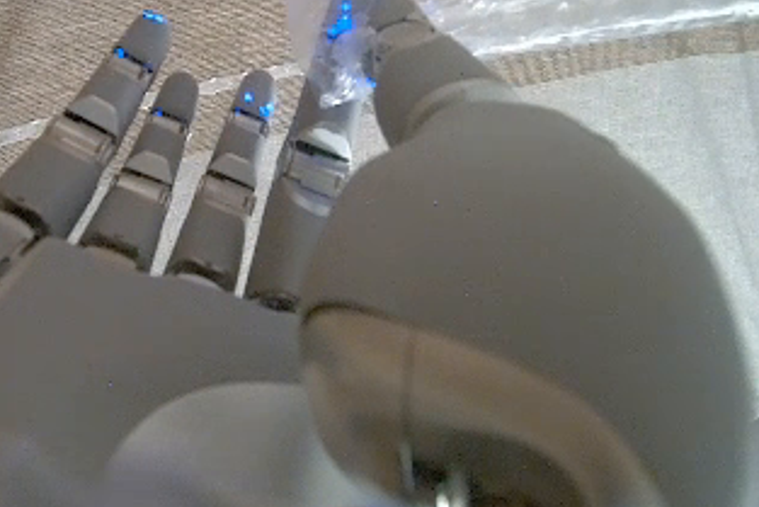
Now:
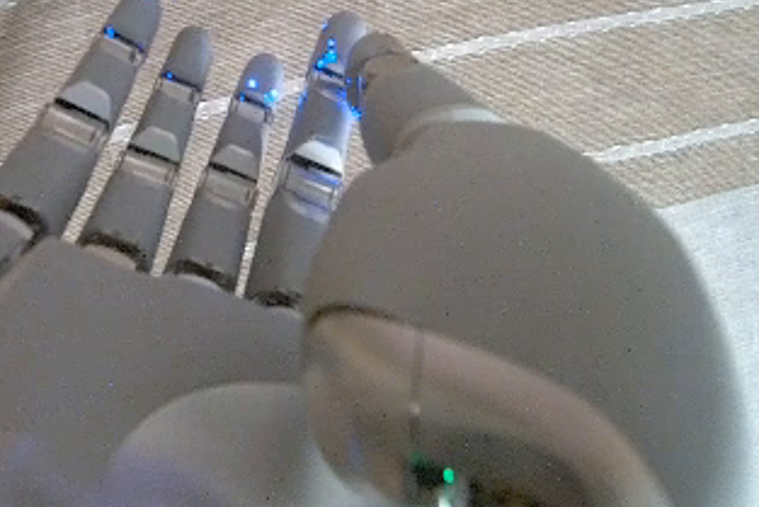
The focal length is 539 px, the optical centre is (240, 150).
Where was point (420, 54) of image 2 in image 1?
out of view
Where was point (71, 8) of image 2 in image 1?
out of view
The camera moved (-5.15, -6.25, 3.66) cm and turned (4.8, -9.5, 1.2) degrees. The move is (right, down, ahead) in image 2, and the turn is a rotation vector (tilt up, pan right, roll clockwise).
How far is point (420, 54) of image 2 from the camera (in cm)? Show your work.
Match in image 1: out of view, so can't triangulate
Depth by eye ≈ 44.1 cm
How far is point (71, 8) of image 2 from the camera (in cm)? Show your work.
Match in image 1: out of view, so can't triangulate
Depth by eye ≈ 38.2 cm
